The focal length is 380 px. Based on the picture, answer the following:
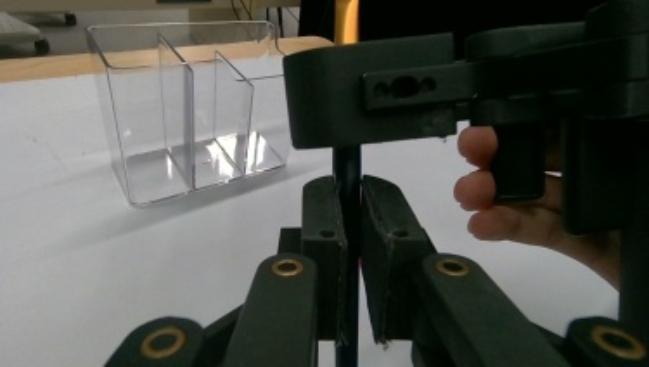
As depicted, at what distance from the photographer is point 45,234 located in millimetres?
221

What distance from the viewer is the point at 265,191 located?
0.291 m

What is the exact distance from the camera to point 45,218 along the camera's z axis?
229 mm

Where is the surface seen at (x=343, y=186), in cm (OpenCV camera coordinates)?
(0.4, 0.1, 8.9)

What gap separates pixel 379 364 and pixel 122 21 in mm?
2222

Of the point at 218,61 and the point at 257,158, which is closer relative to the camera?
the point at 218,61

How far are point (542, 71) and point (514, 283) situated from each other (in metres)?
0.238

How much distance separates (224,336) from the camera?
6.5 cm

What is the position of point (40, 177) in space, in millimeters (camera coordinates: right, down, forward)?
(-199, -4, 254)

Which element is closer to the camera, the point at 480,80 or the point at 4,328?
the point at 480,80

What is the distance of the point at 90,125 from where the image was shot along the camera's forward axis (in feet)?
1.011

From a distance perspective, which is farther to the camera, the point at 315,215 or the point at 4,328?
the point at 4,328

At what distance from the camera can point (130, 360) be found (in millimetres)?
52

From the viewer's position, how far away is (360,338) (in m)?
0.214

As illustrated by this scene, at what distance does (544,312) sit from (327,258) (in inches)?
9.60

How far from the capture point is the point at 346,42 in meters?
0.091
